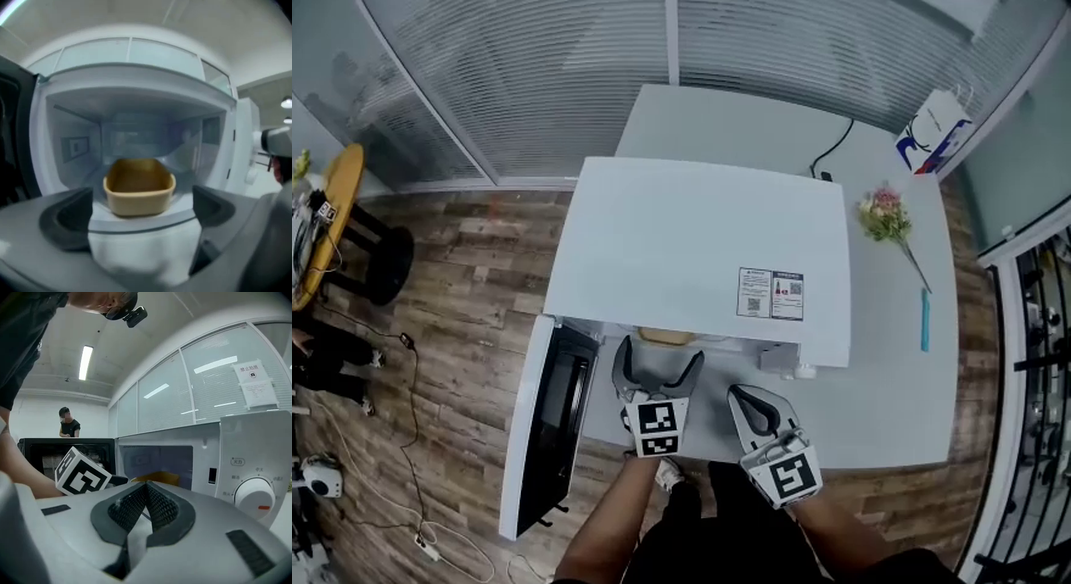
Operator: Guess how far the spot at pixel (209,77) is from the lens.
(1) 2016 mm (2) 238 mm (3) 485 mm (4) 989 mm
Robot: (4) 989 mm
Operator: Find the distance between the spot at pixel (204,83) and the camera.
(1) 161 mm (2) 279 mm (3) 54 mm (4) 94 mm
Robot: (4) 94 mm
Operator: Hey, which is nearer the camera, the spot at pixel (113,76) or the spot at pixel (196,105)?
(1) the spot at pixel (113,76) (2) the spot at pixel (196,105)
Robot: (1) the spot at pixel (113,76)
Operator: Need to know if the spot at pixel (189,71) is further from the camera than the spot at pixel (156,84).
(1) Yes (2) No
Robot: (1) Yes
